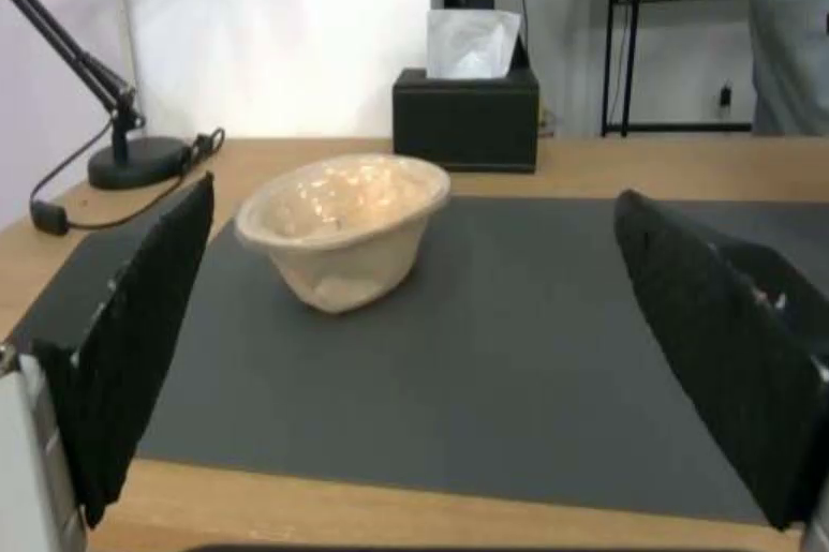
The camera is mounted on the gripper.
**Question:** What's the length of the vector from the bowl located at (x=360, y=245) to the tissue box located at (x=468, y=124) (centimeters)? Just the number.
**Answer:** 35.1

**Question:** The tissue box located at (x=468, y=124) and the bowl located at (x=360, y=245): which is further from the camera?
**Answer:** tissue box

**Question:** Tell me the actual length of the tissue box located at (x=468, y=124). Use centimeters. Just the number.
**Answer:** 19.9

